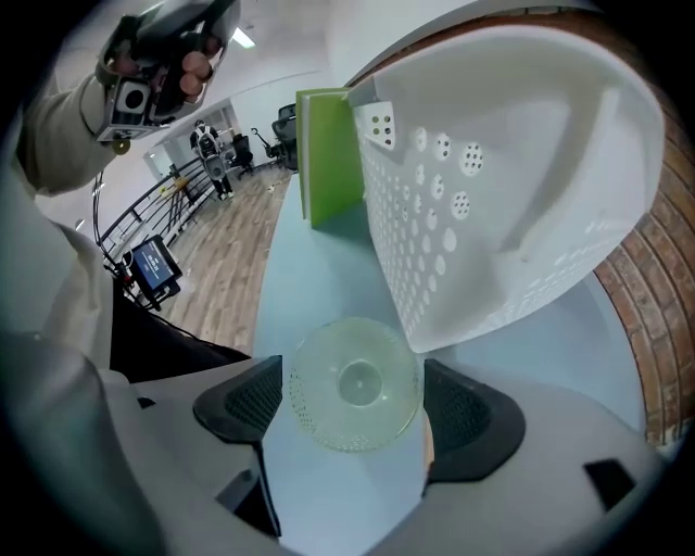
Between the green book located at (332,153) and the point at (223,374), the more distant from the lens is the green book located at (332,153).
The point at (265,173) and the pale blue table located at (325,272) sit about 441.7 cm from each other.
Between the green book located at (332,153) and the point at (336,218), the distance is 15.3 cm.
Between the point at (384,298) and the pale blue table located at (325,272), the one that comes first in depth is the point at (384,298).
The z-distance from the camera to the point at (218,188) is 262.4 cm.
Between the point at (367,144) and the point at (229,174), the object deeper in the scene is the point at (229,174).
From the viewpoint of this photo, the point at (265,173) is 328.5 cm away.
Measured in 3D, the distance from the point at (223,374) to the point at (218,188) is 416.6 cm.
